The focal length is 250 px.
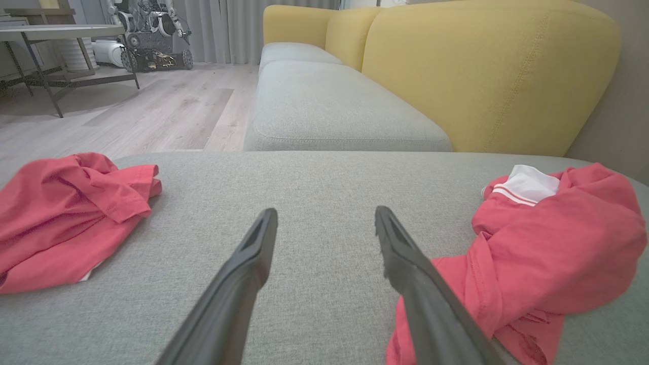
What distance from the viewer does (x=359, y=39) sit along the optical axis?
152.4 centimetres

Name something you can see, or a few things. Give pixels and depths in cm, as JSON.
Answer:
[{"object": "yellow backrest", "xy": [487, 71], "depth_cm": 61.6}]

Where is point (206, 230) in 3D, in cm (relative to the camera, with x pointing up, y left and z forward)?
(-3.9, 12.4, 25.6)

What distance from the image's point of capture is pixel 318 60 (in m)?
1.620

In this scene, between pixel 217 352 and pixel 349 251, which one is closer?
pixel 217 352

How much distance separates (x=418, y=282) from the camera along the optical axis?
7.1 centimetres

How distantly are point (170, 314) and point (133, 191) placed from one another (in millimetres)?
134

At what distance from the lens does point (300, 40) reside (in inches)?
99.76

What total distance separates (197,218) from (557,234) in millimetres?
335

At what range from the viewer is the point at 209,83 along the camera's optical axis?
90.77 inches

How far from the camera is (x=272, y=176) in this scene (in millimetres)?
355

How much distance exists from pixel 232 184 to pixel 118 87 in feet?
8.079

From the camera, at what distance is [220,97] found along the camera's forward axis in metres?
1.974

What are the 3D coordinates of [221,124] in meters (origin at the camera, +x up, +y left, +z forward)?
(0.417, 0.628, 1.492)

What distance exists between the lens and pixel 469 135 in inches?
26.96

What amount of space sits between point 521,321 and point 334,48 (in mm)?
2347

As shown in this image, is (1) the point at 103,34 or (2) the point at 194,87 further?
(2) the point at 194,87

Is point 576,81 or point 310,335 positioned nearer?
point 310,335
